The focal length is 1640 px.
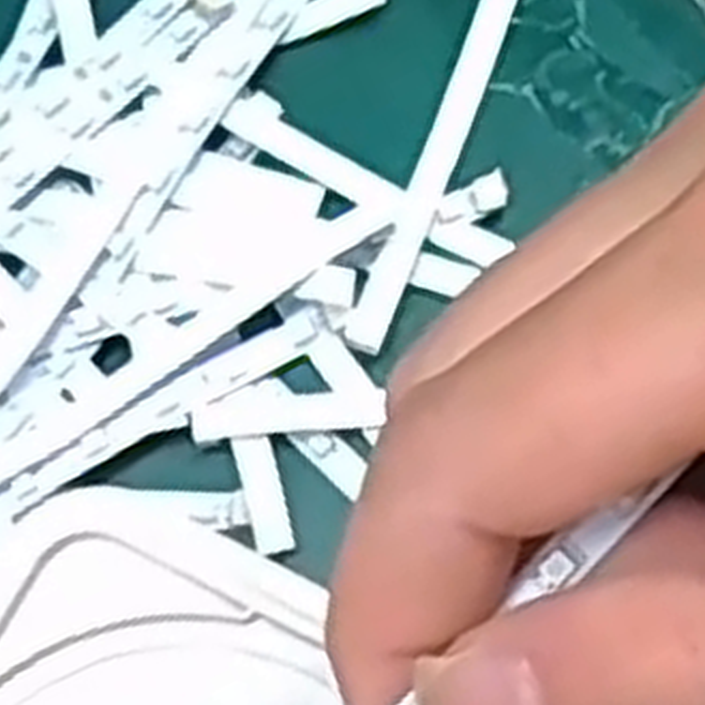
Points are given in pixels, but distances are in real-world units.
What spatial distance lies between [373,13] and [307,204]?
3.7cm

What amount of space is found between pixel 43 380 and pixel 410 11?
3.45 inches

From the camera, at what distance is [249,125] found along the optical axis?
0.891 feet

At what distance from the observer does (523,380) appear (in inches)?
6.32

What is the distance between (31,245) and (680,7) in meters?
0.116

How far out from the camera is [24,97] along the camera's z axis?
269 mm

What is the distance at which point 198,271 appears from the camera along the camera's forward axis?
26.2cm

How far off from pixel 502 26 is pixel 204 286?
0.068 m

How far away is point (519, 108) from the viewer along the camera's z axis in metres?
0.274

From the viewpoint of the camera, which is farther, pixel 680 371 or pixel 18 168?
pixel 18 168

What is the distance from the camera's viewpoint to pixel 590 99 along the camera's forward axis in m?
0.274

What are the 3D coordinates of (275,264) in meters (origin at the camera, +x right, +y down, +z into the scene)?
(-0.012, -0.014, 0.263)

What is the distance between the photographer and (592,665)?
159 millimetres

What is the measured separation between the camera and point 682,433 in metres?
0.156

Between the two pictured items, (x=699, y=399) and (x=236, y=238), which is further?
(x=236, y=238)

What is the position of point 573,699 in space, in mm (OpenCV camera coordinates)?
(22, 34, 160)

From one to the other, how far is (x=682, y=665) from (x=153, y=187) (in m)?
0.139

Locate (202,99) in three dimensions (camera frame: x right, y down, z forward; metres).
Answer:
(-0.024, -0.041, 0.270)

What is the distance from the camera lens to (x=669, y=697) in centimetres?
15.3

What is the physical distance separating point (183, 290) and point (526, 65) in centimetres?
7.0

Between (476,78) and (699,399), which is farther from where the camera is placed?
(476,78)
